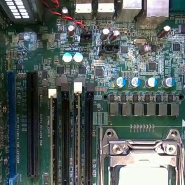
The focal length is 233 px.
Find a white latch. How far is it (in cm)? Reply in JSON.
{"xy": [78, 88], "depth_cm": 18.5}
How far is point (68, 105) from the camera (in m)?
0.197
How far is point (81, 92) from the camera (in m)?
0.187
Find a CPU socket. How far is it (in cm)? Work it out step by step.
Position in the image: (145, 182)
Opposite edges: (108, 177), (184, 177)
Span in the image = 184 - 108 = 76 px
Real span: about 6.6 cm
Depth = focal length * real span / span in the image = 233 * 6.6 / 76 = 20.2 cm
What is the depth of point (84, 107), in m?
0.201
